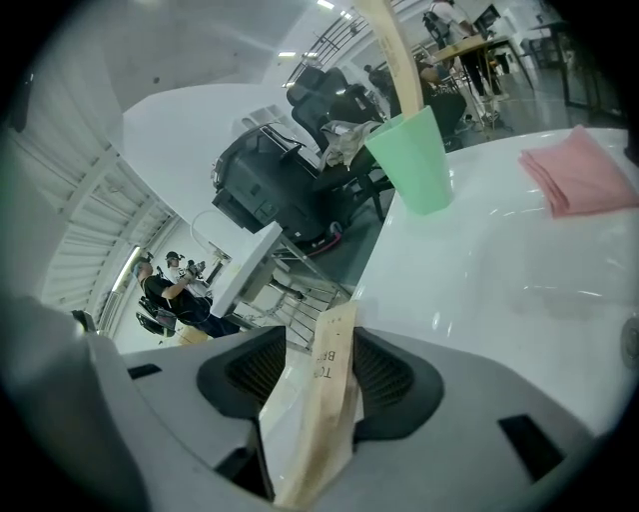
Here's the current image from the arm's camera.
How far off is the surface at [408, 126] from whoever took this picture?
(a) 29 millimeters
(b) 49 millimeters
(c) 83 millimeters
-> c
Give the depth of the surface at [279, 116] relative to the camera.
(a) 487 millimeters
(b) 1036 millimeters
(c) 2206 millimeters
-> c
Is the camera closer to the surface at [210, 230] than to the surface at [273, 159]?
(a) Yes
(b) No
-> b
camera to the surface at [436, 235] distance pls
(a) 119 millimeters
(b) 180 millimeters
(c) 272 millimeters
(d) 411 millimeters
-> a
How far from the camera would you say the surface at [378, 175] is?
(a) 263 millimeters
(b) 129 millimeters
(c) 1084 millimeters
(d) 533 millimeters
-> c
